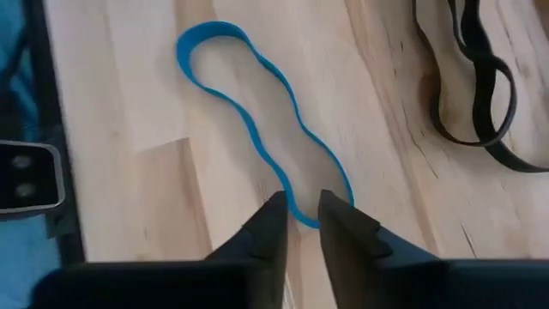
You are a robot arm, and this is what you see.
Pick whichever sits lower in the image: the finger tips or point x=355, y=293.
Point x=355, y=293.
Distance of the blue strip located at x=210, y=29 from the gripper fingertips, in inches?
5.4 in.
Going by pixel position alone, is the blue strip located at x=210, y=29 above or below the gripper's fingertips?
Above.
